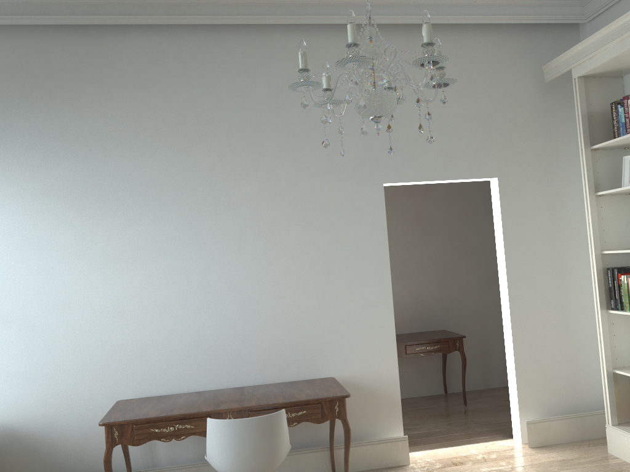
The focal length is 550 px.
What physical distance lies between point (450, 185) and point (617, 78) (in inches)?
83.5

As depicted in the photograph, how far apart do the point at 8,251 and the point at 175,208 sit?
1099 mm

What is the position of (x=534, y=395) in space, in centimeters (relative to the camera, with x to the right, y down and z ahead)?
(165, 120, 410)

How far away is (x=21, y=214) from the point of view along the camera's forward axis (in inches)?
142

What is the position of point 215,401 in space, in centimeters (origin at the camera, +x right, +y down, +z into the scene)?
(-61, 101, 332)

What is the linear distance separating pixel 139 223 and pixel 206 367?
1.09m

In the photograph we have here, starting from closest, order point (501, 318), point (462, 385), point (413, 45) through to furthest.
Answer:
point (413, 45), point (462, 385), point (501, 318)

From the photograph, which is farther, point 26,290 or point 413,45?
point 413,45

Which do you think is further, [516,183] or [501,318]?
[501,318]

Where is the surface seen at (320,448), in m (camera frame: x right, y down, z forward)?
(0.04, 1.45, 3.73)

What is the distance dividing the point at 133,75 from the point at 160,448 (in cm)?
255

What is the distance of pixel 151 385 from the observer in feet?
12.0

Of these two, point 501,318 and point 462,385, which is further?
point 501,318

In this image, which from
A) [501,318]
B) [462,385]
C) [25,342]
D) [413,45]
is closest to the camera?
[25,342]

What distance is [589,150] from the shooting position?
382 centimetres

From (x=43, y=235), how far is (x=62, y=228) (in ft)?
0.42

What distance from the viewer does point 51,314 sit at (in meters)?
3.60

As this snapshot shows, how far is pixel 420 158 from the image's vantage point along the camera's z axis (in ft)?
13.3

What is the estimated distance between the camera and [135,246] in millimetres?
3709

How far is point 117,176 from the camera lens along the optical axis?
12.2 feet

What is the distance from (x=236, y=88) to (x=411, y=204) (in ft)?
8.31

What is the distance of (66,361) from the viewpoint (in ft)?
11.8

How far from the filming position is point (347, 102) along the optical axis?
6.58 ft
